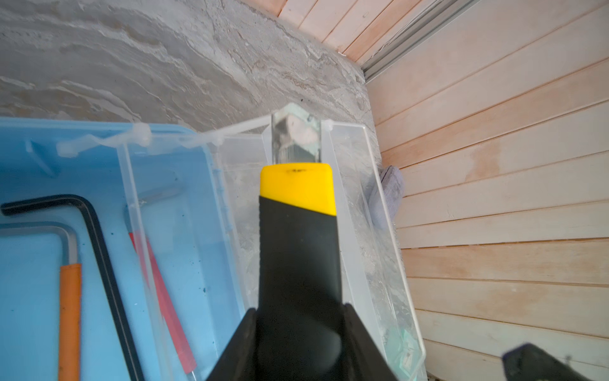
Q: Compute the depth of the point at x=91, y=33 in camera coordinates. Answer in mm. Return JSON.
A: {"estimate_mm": 204}
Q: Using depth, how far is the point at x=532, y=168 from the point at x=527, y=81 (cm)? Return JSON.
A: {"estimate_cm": 14.1}
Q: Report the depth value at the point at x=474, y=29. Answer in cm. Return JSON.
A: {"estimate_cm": 41.9}
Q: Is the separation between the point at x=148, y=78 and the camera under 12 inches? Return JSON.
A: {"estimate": true}
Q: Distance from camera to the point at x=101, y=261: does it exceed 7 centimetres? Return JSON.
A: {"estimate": true}
